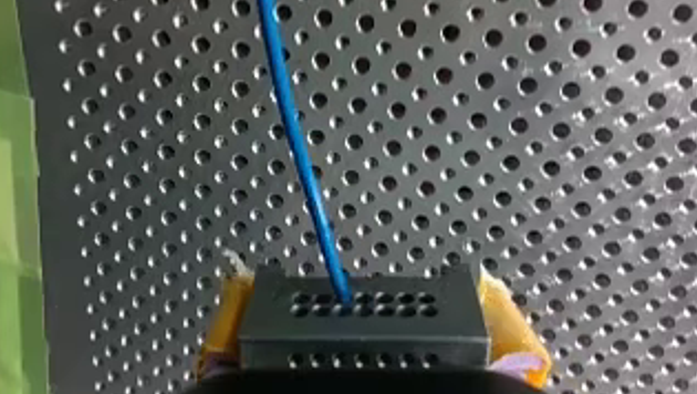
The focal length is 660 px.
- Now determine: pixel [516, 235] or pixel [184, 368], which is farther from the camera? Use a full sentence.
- Of pixel [516, 235] and pixel [184, 368], the camera is farther from pixel [184, 368].
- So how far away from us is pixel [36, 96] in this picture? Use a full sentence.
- The estimated depth of pixel [36, 96] from the camera is 35.5 centimetres.
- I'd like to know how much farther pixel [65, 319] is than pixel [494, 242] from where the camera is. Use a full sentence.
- The front-to-back separation from pixel [494, 242] back to pixel [65, 319] is 6.1 centimetres.
